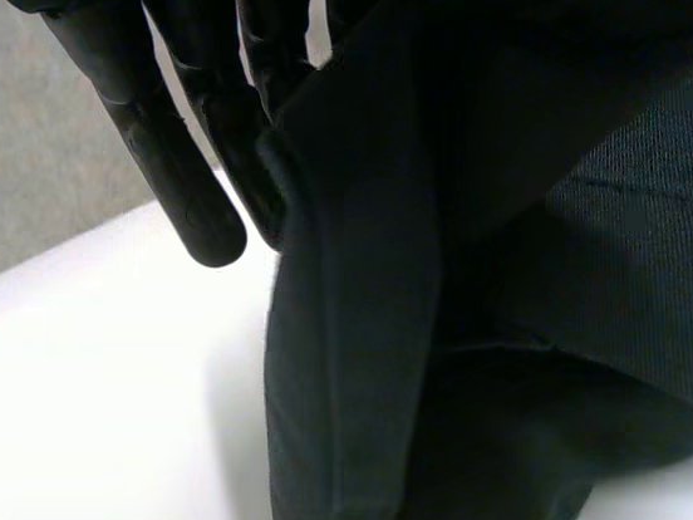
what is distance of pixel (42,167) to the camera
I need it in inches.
22.1 inches.
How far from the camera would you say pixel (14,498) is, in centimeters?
22.3 centimeters.
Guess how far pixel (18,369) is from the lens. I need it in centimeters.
33.3 centimeters.
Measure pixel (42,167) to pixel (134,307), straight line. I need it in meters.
0.319 meters.
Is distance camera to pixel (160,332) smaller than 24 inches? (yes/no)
Yes.
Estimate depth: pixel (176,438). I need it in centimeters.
22.1 centimeters.
